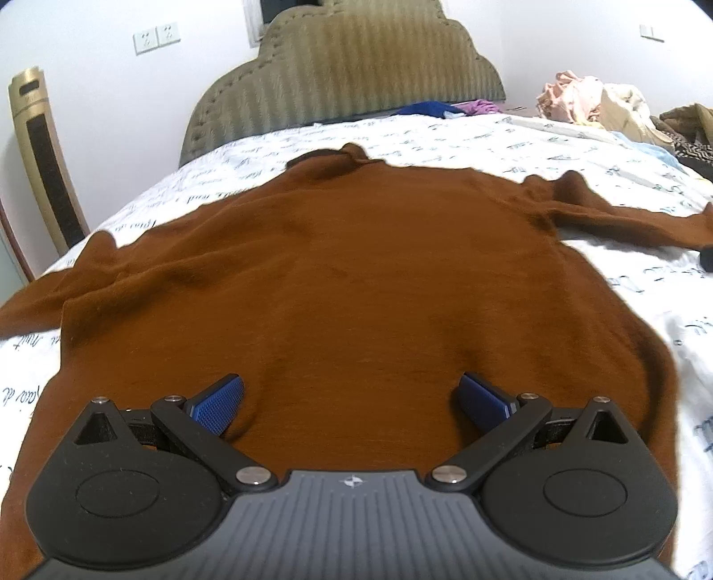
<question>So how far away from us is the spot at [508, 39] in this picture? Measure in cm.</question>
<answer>161.7 centimetres</answer>
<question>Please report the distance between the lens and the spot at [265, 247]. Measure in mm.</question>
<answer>266 millimetres</answer>
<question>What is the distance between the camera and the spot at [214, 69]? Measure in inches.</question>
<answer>37.6 inches</answer>
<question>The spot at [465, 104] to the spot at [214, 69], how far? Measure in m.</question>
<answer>1.015 metres</answer>
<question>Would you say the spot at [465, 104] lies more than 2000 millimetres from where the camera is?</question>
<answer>No</answer>
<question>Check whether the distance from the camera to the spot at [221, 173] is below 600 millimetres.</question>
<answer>Yes</answer>
